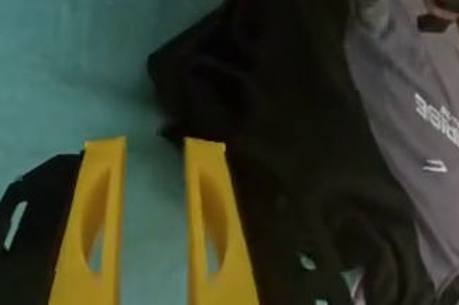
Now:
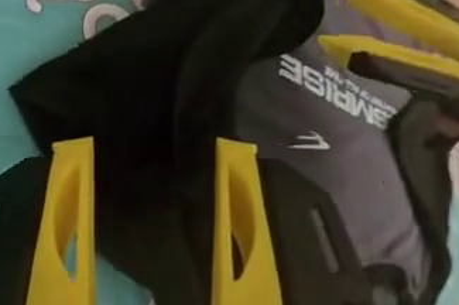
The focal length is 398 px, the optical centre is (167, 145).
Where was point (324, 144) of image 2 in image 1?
[443, 169]
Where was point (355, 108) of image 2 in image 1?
[458, 138]
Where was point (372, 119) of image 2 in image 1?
out of view
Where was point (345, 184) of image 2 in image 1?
[454, 200]
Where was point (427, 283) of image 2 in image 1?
out of view
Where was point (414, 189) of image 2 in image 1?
out of view
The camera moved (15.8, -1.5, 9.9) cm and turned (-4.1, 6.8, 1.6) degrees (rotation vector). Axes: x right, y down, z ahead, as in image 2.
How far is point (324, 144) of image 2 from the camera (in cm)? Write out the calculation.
Match in image 1: (443, 169)
Lens distortion: too large to triangulate
Depth by eye ≈ 46.9 cm
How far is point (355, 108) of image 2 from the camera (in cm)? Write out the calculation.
Match in image 1: (458, 138)
Lens distortion: too large to triangulate
Depth by eye ≈ 52.8 cm
